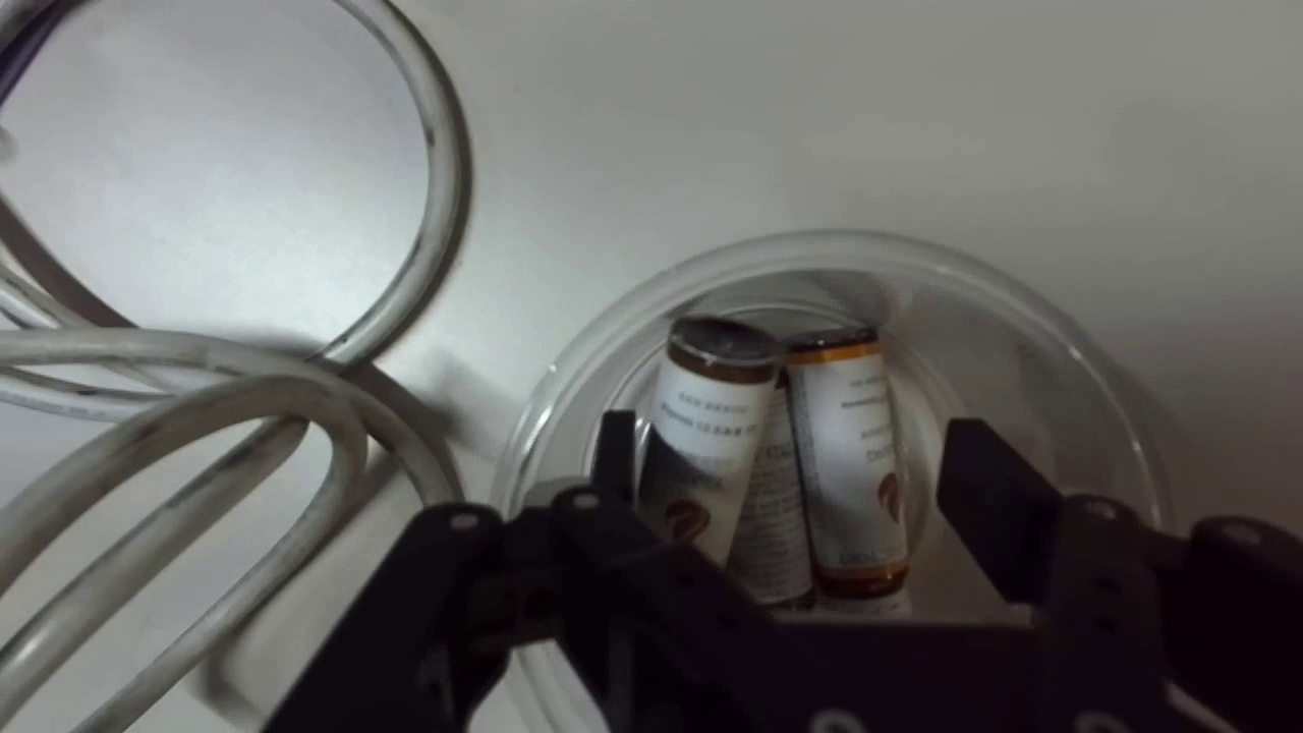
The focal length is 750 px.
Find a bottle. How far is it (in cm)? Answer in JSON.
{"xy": [839, 395], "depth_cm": 18.4}
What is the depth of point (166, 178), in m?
0.207
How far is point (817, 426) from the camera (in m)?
0.184
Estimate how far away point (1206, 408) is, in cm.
19.9
